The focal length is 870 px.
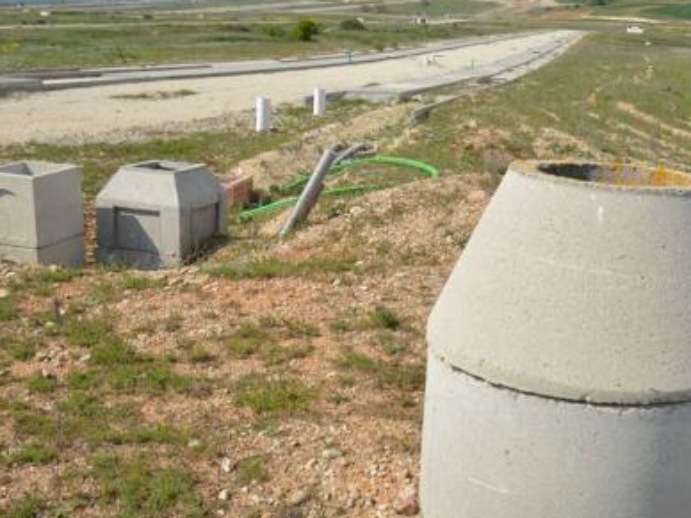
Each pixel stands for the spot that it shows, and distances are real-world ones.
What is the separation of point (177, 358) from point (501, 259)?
397 centimetres

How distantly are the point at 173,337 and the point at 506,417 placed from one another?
4.56 metres

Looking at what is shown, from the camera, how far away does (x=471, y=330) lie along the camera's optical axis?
4.05 meters

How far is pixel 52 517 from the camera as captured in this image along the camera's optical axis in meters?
5.01

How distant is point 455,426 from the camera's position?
13.5 ft

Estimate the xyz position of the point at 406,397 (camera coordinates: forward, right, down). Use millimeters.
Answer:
(6543, 463, 1043)

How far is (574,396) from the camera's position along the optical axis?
3702 mm

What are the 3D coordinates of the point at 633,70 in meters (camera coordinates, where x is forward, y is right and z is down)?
(45.45, 15.30, -10.05)

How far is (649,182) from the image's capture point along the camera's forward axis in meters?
4.82

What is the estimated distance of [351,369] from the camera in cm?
709

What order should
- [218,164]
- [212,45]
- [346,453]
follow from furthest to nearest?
[212,45], [218,164], [346,453]

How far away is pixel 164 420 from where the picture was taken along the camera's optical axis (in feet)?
20.3

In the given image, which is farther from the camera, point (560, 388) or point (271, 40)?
point (271, 40)

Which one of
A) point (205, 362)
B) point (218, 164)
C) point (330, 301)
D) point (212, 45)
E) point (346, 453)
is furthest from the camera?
point (212, 45)

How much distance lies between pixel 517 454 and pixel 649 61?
52733 millimetres

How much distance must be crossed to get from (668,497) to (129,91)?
29436 mm

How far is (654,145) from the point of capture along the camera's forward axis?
2156 centimetres

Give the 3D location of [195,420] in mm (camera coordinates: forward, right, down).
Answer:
(6163, -1045, 1129)

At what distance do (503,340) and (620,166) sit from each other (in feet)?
5.18

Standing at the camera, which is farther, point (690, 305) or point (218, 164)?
point (218, 164)

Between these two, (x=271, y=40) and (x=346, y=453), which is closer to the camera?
(x=346, y=453)

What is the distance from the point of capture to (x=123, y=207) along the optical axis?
10833 millimetres

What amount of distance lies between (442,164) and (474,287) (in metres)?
11.4
